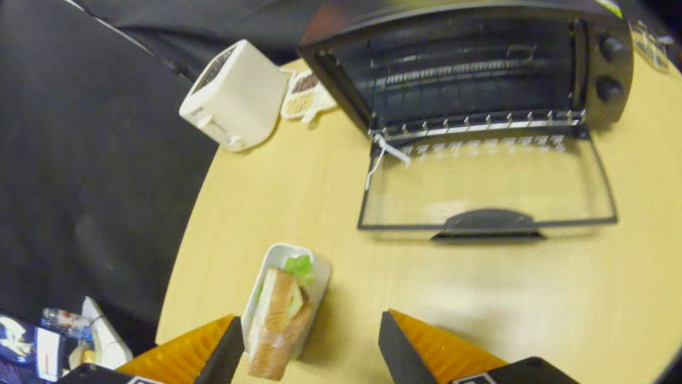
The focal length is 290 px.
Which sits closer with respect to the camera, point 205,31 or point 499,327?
point 499,327

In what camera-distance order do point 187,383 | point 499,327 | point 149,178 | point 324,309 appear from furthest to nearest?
point 149,178, point 324,309, point 499,327, point 187,383

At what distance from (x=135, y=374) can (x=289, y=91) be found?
563mm

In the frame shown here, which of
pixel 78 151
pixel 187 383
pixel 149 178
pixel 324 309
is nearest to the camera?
pixel 187 383

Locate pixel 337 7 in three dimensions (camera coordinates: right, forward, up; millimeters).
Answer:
(3, 253, 234)

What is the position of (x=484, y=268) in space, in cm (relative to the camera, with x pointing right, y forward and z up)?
(14.0, 24.3, -8.0)

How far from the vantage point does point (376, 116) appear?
1.082 ft

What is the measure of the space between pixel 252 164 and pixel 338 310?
1.093 ft

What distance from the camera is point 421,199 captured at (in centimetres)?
31.4

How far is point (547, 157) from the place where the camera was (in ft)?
0.854

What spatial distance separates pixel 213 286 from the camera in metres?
0.390

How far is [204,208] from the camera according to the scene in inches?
19.93

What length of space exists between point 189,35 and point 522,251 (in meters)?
0.926

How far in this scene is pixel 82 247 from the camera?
0.572 m

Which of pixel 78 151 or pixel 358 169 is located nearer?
pixel 358 169

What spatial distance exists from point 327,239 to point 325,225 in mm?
22

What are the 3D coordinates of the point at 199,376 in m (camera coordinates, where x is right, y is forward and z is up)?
(-0.049, 0.072, -0.075)

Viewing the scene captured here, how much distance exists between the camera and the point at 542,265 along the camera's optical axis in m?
0.214

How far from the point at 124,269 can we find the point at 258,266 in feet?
2.174

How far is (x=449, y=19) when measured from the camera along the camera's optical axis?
17.0 centimetres

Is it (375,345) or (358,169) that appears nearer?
(375,345)

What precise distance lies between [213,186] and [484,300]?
50.9cm

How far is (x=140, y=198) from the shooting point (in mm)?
713
